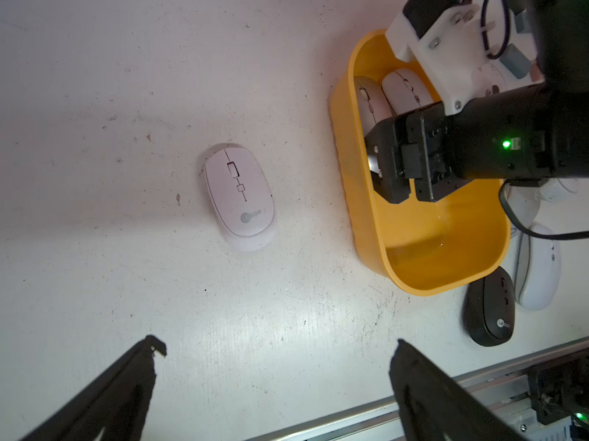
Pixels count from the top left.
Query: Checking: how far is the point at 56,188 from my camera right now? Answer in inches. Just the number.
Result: 8.0
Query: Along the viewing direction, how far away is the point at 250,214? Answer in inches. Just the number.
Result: 9.0
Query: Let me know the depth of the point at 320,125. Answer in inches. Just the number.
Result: 11.4
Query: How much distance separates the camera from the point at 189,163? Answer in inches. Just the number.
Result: 9.5
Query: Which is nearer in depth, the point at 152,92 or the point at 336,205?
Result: point at 152,92
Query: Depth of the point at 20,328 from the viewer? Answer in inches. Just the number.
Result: 7.5
